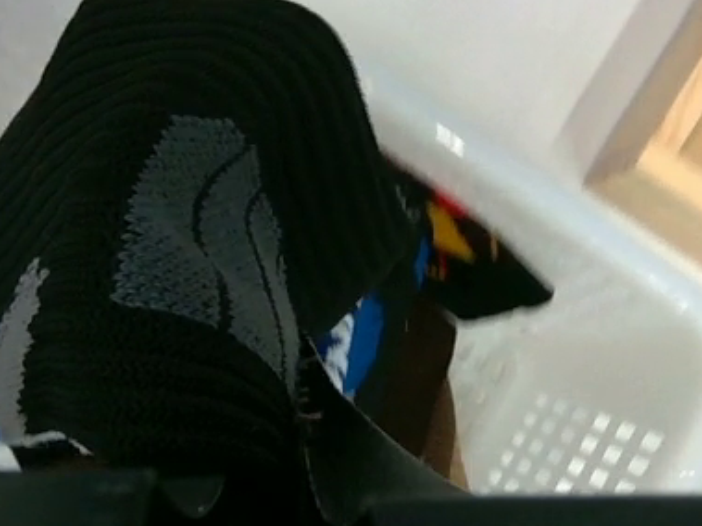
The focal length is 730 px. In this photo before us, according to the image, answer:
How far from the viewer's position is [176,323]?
8.6cm

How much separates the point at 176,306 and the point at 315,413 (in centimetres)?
2.5

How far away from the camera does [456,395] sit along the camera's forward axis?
35.7 centimetres

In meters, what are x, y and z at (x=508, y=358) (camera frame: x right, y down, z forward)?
(0.075, 0.046, 0.360)

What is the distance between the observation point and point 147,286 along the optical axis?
8.7cm

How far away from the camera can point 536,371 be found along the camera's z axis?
0.351m

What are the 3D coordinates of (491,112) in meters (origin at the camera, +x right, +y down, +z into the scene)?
(0.070, -0.077, 0.378)

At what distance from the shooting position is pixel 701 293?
0.273 m

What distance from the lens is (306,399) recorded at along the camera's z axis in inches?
4.12

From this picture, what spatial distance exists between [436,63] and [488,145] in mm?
125

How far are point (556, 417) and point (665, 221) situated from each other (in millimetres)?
111

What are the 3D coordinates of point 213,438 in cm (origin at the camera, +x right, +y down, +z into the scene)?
(-1.6, 2.0, 8.2)

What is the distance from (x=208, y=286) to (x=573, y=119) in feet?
1.077

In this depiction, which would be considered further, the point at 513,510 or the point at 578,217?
the point at 578,217

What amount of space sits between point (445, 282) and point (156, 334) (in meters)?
0.241

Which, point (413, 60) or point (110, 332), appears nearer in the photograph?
point (110, 332)

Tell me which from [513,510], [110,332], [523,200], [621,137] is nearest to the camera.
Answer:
[513,510]

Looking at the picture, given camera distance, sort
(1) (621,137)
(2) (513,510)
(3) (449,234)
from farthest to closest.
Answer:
(1) (621,137)
(3) (449,234)
(2) (513,510)

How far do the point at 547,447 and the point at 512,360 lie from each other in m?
0.051

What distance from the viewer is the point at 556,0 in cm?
38.9

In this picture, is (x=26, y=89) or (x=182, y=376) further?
(x=26, y=89)

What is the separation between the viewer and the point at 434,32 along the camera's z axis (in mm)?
378

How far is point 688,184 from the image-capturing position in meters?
0.333
